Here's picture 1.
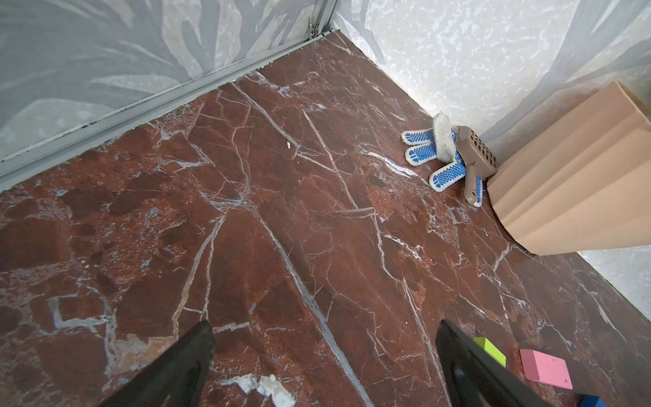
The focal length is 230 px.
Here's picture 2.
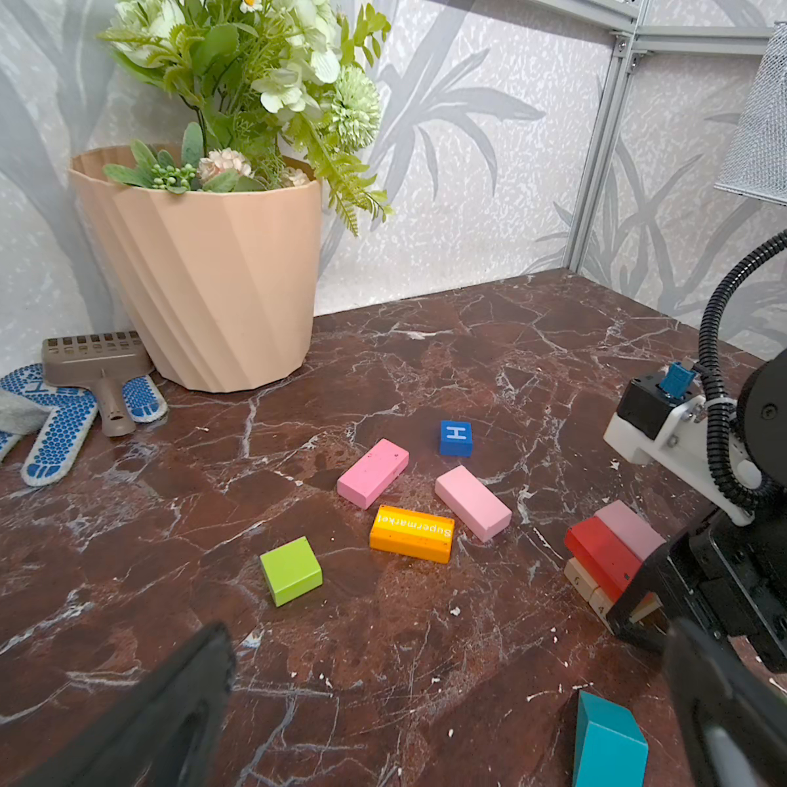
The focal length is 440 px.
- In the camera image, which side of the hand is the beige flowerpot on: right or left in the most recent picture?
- Left
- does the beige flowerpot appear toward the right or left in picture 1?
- Right
